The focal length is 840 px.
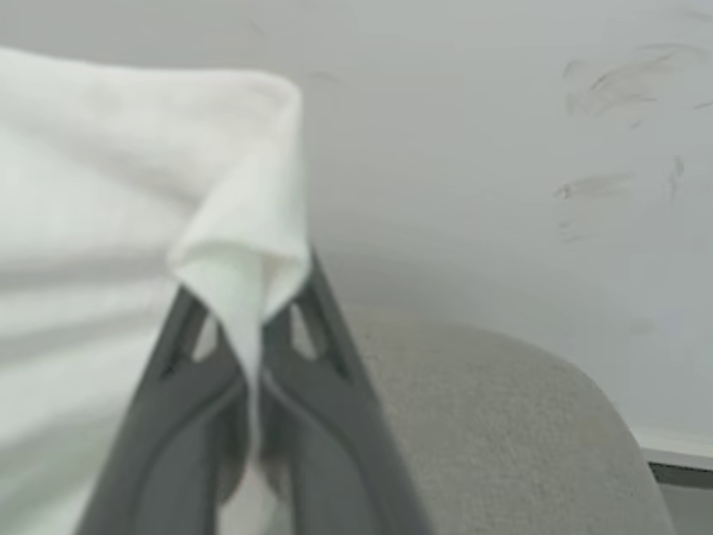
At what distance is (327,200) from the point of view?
0.606 meters

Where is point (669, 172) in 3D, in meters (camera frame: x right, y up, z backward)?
(0.215, 0.067, -0.606)

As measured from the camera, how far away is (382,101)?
21.54 inches

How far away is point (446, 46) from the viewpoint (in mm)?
520

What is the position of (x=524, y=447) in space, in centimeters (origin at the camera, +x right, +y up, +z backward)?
(9.0, -9.6, -47.6)

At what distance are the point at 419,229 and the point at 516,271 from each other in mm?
91

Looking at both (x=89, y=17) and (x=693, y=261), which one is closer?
(x=89, y=17)

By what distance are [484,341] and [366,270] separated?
14.8cm

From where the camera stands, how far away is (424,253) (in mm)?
651

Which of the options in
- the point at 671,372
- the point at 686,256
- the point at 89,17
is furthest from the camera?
the point at 671,372

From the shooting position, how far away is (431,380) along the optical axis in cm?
48.8

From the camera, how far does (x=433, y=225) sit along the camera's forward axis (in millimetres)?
630

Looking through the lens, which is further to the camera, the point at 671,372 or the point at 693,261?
the point at 671,372

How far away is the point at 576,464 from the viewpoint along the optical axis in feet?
1.580

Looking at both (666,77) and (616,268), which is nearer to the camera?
(666,77)

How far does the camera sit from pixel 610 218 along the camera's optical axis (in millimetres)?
635

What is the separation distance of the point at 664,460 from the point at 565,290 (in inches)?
10.56

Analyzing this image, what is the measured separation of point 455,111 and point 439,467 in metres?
0.236

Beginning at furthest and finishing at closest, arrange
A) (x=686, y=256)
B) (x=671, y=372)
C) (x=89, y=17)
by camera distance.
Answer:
(x=671, y=372) → (x=686, y=256) → (x=89, y=17)

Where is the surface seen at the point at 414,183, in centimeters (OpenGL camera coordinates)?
(4.0, 6.1, -59.9)

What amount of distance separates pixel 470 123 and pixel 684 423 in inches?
16.96

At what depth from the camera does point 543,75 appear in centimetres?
54.0

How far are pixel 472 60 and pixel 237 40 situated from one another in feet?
0.487
